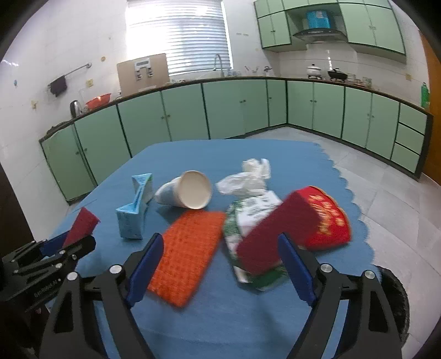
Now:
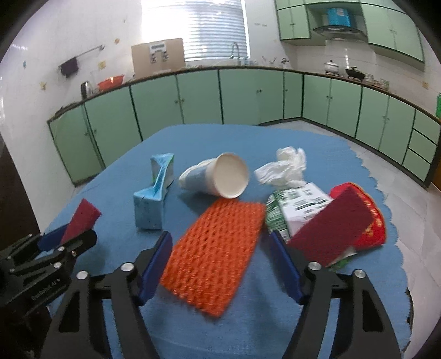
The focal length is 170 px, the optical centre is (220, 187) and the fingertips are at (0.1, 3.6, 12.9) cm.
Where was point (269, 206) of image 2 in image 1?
[228, 214]
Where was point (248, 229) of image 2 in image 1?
[208, 235]
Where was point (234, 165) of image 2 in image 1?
[197, 180]
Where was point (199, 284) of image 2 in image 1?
[166, 279]
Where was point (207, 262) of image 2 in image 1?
[173, 262]
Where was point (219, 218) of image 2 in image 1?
[185, 226]
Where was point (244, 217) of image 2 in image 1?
[205, 225]
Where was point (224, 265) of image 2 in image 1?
[187, 264]
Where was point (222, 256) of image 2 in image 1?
[185, 257]
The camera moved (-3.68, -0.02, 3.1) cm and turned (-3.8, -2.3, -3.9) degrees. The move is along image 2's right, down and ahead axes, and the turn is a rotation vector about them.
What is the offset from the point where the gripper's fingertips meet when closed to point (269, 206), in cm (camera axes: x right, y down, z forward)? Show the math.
Match in image 1: (228, 214)
Lens distortion: small
Without the rotation = (228, 214) rotated by (3.8, 2.3, 3.9) degrees = (233, 203)
Shift in x = 233 − 269 = -36 px
Pixels from centre = 233 − 220 = 13 px
Depth = (focal length × move right − pixels from centre × move ahead) ÷ shift = (170 × (-3.68) − 13 × 3.1) ÷ (-36) = (-625.6 − 40.3) ÷ (-36) = -665.9 ÷ (-36) = 18.5 cm
Right of the camera ≈ 5.5 cm
Down from the camera ≈ 2.1 cm
Offset = (right, down, depth) − fingertips = (5.5, 2.1, 18.5) − (0.1, 3.6, 12.9) = (5.4, -1.5, 5.6) cm
Is that point where the fingertips would close? no
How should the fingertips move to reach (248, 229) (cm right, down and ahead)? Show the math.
Match in image 1: (208, 235)
Lens distortion: small
Without the rotation = (208, 235) rotated by (3.8, 2.3, 3.9) degrees = (212, 222)
Shift in x = 212 − 248 = -36 px
Pixels from centre = 212 − 220 = -8 px
Depth = (focal length × move right − pixels from centre × move ahead) ÷ shift = (170 × (-3.68) − (-8) × 3.1) ÷ (-36) = (-625.6 − (-24.8)) ÷ (-36) = -600.8 ÷ (-36) = 16.7 cm
Right of the camera ≈ 2.8 cm
Down from the camera ≈ 4.3 cm
Offset = (right, down, depth) − fingertips = (2.8, 4.3, 16.7) − (0.1, 3.6, 12.9) = (2.7, 0.7, 3.8) cm
Is that point where the fingertips would close? no
